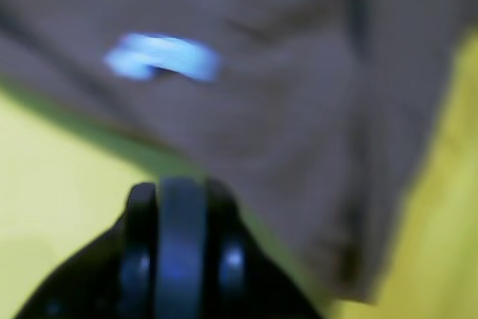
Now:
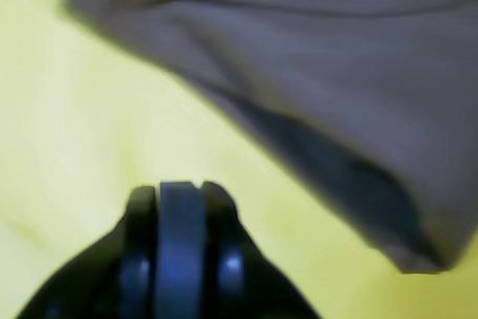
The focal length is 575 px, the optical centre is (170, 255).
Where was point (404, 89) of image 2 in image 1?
[253, 87]
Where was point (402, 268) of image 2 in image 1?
hidden
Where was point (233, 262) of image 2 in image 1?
on the gripper
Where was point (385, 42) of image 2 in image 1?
[229, 36]
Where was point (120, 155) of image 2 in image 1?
out of view
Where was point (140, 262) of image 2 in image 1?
on the gripper
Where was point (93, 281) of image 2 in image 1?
on the gripper
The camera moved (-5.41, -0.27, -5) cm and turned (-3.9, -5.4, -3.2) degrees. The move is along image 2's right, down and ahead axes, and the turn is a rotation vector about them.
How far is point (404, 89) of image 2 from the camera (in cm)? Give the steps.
In image 1: (253, 87)
Lens distortion: small
Without the rotation = (253, 87) rotated by (3.9, 5.4, 3.2) degrees = (323, 47)
Parallax in x = 323 - 404 = -81 px
Pixels from centre = 323 - 170 = 153 px
Depth = (focal length * move right - pixels from centre * move ahead) / parallax = (575 * (-5.41) - 153 * (-5)) / (-81) = (-3110.75 - (-765)) / (-81) = -2345.75 / (-81) = 29.0 cm
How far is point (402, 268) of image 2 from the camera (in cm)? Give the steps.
In image 1: hidden, so can't triangulate
Depth by eye ≈ 26.9 cm
